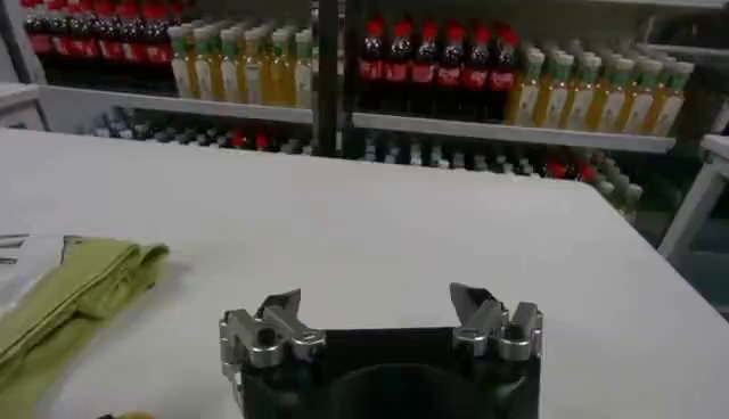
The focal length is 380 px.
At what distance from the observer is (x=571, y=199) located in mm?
542

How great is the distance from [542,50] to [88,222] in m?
1.11

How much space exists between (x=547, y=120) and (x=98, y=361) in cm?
109.1

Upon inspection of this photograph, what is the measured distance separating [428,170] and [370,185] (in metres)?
0.11

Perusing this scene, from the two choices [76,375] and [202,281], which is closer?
[76,375]

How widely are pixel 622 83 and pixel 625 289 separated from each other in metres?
0.84

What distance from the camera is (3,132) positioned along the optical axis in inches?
24.47

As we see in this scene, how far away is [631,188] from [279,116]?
104.1 cm

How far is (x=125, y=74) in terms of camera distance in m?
1.10

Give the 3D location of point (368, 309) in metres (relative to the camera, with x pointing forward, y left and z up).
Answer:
(0.329, 0.001, -0.080)

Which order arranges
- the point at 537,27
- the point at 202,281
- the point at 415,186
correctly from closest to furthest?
the point at 202,281 < the point at 415,186 < the point at 537,27

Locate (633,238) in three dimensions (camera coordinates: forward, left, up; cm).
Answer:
(45.9, -32.5, -2.6)

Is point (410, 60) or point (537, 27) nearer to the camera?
point (410, 60)

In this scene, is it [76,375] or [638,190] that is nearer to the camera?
[76,375]

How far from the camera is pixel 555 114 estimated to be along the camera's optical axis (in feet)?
3.37

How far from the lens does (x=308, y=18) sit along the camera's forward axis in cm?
126.1

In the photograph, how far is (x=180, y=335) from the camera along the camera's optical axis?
0.29 m

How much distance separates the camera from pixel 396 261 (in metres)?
0.39

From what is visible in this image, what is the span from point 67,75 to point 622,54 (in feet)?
5.28

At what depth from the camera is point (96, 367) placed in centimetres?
26.2

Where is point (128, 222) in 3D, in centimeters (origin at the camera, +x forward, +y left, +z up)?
(41.9, 27.0, -0.6)

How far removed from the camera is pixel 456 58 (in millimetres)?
998

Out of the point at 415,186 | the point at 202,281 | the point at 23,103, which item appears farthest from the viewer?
the point at 23,103
